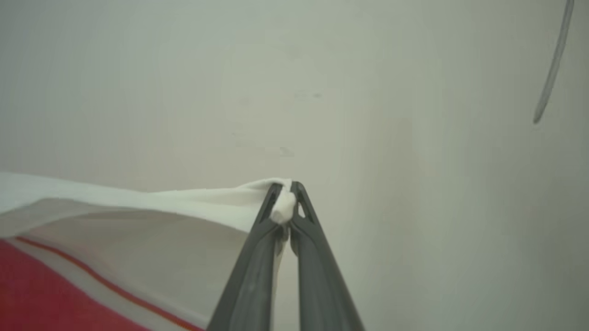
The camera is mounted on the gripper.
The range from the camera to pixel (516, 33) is 47.1 cm.
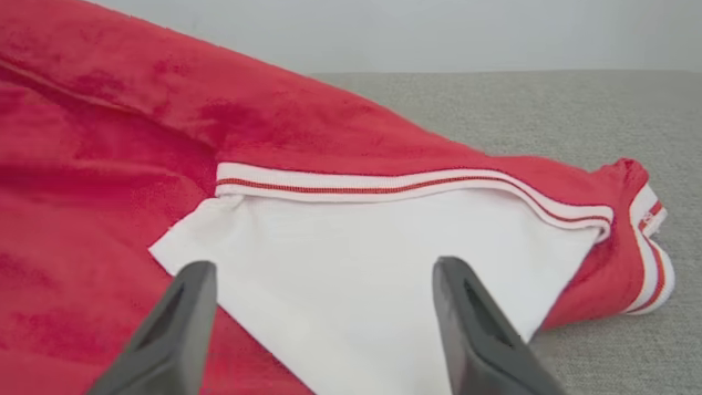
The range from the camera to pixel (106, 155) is 25.3 cm.
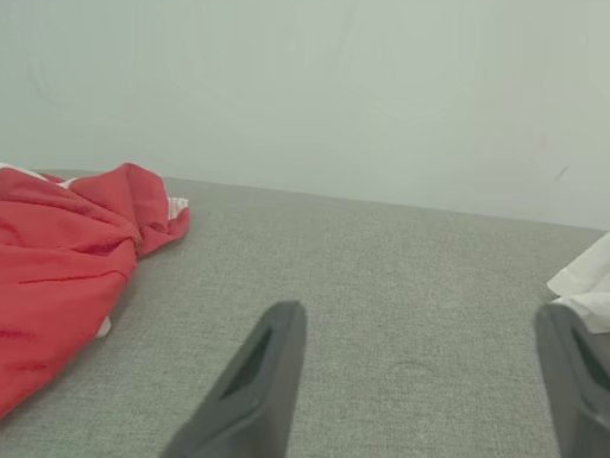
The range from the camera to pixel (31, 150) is 73.1 cm.
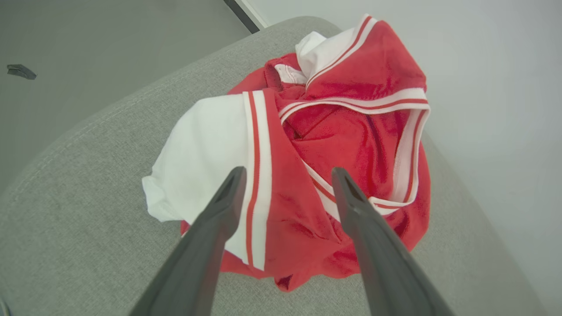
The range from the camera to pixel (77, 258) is 14.8 cm.
